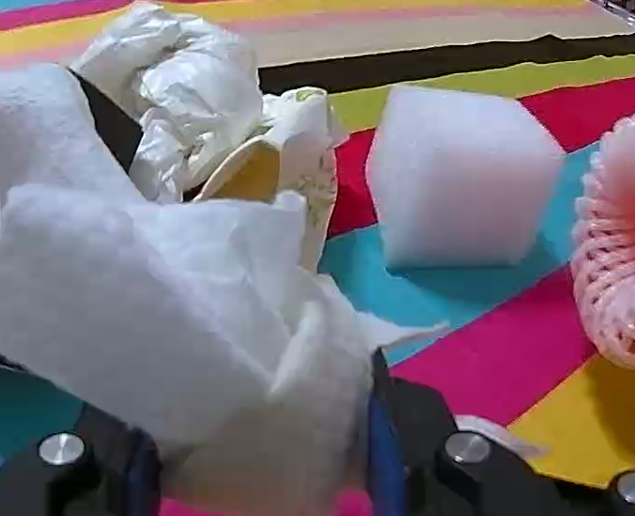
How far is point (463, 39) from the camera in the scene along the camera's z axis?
18.47 inches

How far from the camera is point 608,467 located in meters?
0.178

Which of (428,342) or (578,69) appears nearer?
(428,342)

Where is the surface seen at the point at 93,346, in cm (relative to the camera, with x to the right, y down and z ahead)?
(-3.3, 1.4, 8.1)

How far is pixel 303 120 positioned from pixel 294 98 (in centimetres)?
3.9

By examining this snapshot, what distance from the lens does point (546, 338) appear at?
22.1cm

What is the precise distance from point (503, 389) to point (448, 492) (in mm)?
130

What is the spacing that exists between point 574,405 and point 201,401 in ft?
0.535

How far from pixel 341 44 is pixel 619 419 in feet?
1.063

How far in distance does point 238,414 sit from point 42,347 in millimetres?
32

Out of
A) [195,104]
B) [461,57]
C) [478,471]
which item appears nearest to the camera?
[478,471]

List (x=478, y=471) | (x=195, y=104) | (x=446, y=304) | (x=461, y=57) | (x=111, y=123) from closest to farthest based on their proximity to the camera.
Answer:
(x=478, y=471), (x=111, y=123), (x=195, y=104), (x=446, y=304), (x=461, y=57)

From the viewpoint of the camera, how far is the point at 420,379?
19.7cm

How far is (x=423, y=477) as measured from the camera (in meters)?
0.080

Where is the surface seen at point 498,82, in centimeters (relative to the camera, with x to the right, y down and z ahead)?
(14.0, -13.0, 41.1)

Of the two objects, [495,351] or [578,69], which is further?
[578,69]

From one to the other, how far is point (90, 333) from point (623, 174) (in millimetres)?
166

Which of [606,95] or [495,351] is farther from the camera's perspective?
[606,95]

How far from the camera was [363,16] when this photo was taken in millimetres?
470

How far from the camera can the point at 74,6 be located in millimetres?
393

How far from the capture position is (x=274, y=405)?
8.7 cm

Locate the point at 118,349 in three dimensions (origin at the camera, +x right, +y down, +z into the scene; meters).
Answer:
(-0.029, 0.014, 0.081)

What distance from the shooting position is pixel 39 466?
2.84 inches
